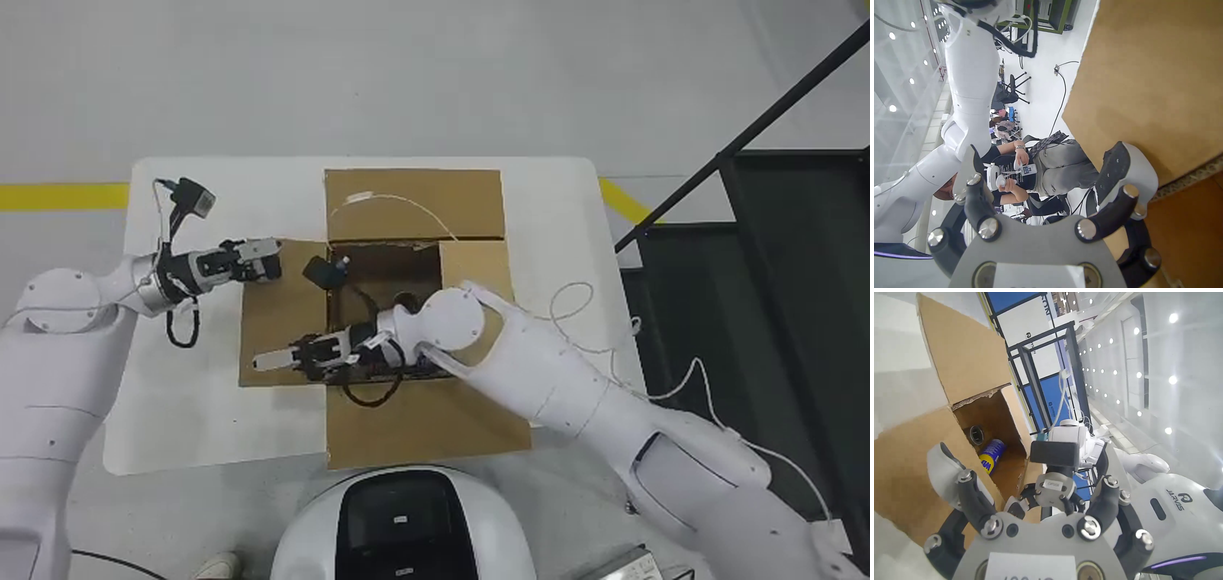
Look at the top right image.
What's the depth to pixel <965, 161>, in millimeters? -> 99 millimeters
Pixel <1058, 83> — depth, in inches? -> 69.8 inches
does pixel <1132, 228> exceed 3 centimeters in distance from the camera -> yes
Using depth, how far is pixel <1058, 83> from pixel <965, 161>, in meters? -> 1.864 meters
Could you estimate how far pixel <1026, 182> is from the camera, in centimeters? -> 93.9 centimeters
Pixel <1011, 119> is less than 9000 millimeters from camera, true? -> yes
